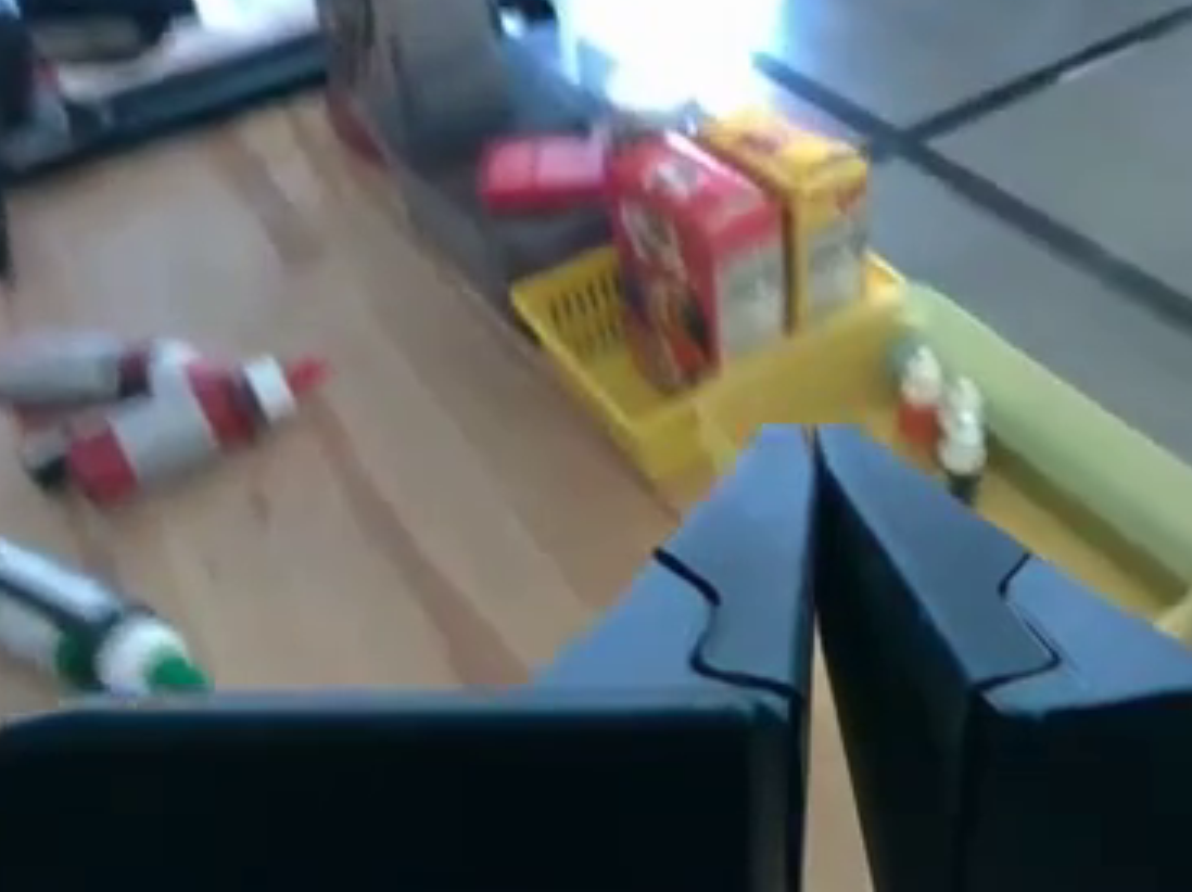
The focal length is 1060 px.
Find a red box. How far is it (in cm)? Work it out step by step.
Position in the image: (695, 219)
Opposite edges: (684, 142), (718, 367)
Size in the image = √((718 − 684)² + (367 − 142)²) = 228 px
Physical size ≈ 9.6 cm
Distance = focal length × physical size / size in the image = 1060 × 9.6 / 228 = 44.6 cm
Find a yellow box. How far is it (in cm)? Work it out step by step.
Position in the image: (806, 164)
Opposite edges: (765, 113), (854, 301)
Size in the image = √((854 − 765)² + (301 − 113)²) = 208 px
Physical size ≈ 9.2 cm
Distance = focal length × physical size / size in the image = 1060 × 9.2 / 208 = 46.9 cm
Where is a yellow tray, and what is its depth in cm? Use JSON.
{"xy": [1108, 506], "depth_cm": 42.2}
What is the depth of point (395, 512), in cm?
46.8
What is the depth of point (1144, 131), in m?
2.242
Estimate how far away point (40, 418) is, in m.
0.521
